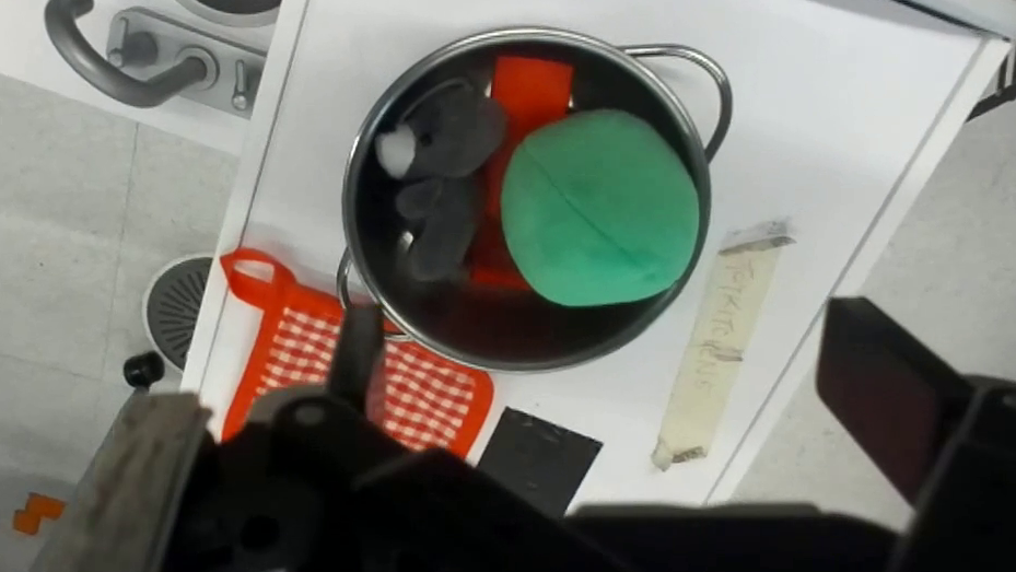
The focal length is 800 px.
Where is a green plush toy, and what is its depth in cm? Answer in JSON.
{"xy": [600, 205], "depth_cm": 24.2}
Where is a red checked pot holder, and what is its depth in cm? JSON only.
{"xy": [435, 390], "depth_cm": 34.6}
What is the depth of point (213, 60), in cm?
67.4
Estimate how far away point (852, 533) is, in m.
0.093
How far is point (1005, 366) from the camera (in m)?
1.261
